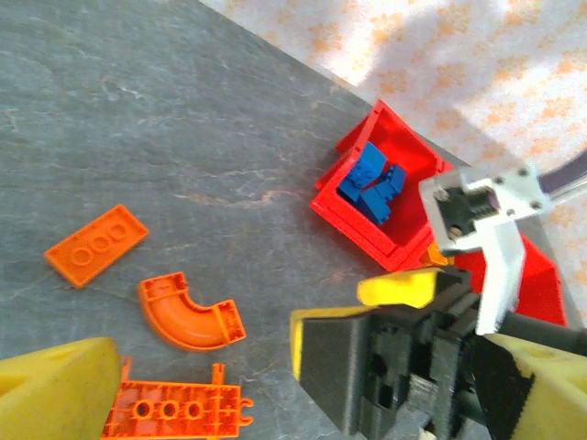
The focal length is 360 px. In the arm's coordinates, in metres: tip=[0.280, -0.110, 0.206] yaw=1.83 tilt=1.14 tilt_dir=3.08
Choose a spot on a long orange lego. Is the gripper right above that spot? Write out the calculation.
Long orange lego: at (149, 410)
Going straight down, the gripper lands at: (133, 412)
Error right in the picture ≈ 0.009 m
Error up in the picture ≈ 0.001 m
Picture right, in the arm's axes = (cos(yaw), sin(yaw)) = (cos(1.83), sin(1.83)) = (-0.256, 0.967)
Picture up, in the arm's axes = (-sin(yaw), cos(yaw)) = (-0.967, -0.256)
Move = error right × picture right + error up × picture up = 0.009 × (-0.256, 0.967) + 0.001 × (-0.967, -0.256) = (-0.003, 0.008) m
Goal = tip + move = (0.280, -0.110) + (-0.003, 0.008) = (0.277, -0.102) m
Length of the move = √((-0.003)² + 0.008²) = 0.009 m
Lined up (within 0.02 m)? 0.009 < 0.02, so yes
